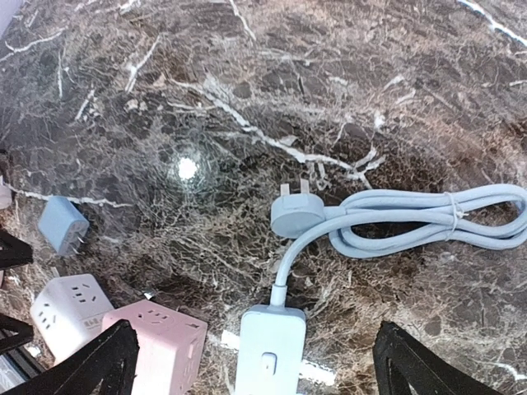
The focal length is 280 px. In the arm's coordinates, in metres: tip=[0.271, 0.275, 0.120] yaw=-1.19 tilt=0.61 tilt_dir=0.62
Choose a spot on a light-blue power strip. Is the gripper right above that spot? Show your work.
Light-blue power strip: pixel (268, 354)
Going straight down, the gripper lands at: (279, 294)
Offset right in the image ≈ -0.007 m
Offset up in the image ≈ -0.040 m
Image right, in the arm's axes = (cos(yaw), sin(yaw)) = (cos(-1.19), sin(-1.19)) = (0.372, -0.928)
Image up, in the arm's axes = (-sin(yaw), cos(yaw)) = (0.928, 0.372)
Move = offset right × image right + offset up × image up = -0.007 × (0.372, -0.928) + (-0.040) × (0.928, 0.372) = (-0.040, -0.008) m
Target = tip + move = (0.271, 0.275) + (-0.040, -0.008) = (0.231, 0.267) m
Length of the move = √((-0.040)² + (-0.008)²) = 0.041 m
Lined up (within 0.02 m)? 0.041 ≥ 0.02, so no
